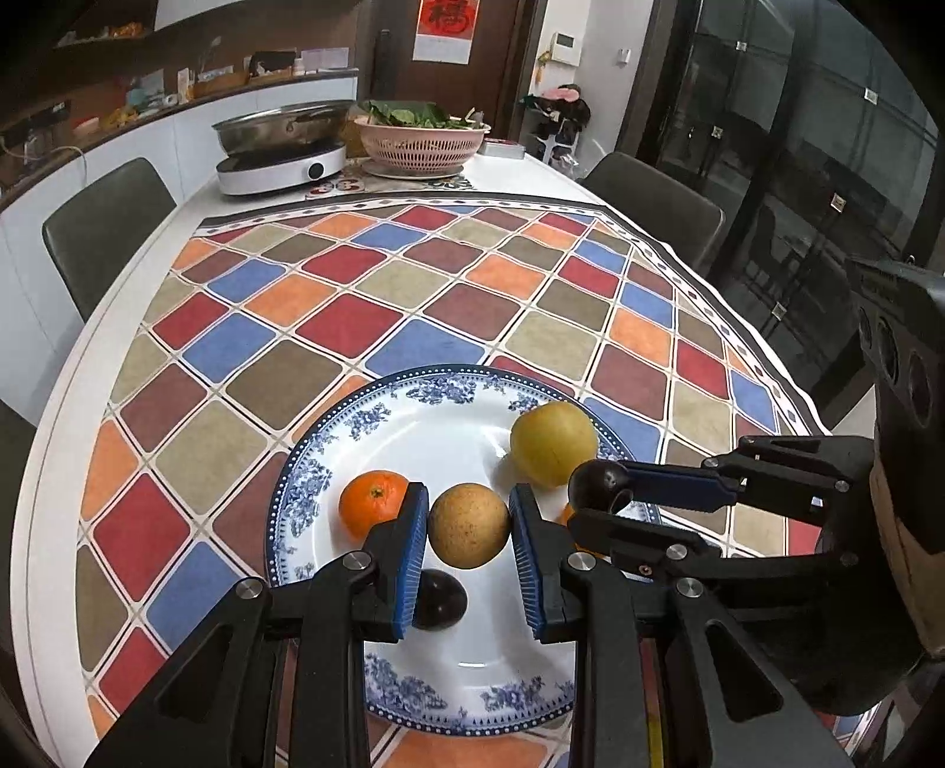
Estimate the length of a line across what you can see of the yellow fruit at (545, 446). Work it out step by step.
Real span ≈ 4.6 cm
Edges: (520, 470), (583, 413)
Apparent span = sqrt((583 - 520)^2 + (470 - 413)^2) = 85 px
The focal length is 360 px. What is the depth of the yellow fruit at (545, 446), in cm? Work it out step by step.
Distance from the camera = focal length * real span / apparent span = 360 * 4.6 / 85 = 19.5 cm
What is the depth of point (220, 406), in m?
0.212
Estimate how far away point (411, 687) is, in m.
0.123
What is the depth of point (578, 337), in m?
0.309
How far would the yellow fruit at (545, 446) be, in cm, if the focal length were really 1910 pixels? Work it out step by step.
Distance from the camera = focal length * real span / apparent span = 1910 * 4.6 / 85 = 103.4 cm
